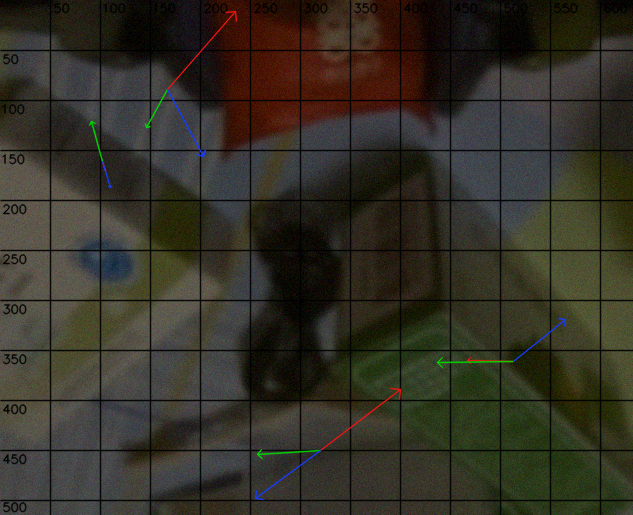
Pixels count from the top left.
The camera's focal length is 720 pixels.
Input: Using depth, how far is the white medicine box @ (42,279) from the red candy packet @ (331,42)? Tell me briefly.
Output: Just about 10.7 centimeters.
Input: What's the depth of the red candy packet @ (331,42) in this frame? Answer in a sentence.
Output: Its depth is about 12.7 centimeters.
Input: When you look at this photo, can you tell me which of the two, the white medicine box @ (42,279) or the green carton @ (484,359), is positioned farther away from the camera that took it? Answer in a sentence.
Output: The white medicine box sits farther back.
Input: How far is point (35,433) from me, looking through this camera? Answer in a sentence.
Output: I'd say 24.2 centimeters.
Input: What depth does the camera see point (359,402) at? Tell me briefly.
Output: Close to 24.1 centimeters.
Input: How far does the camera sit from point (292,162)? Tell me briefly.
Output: Close to 18.8 centimeters.
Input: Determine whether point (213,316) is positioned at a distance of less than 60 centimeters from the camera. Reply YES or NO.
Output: YES
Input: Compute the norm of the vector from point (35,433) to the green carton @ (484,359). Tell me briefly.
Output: Around 16.7 centimeters.
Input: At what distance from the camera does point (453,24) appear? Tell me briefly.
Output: Roughly 10.5 centimeters from the viewpoint.
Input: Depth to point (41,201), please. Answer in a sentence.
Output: That's 16.9 centimeters.
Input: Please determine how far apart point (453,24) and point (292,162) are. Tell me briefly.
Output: Approximately 8.8 centimeters.
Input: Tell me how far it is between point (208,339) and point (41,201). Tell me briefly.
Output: Roughly 8.5 centimeters.
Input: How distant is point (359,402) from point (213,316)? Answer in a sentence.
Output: That's roughly 5.7 centimeters.
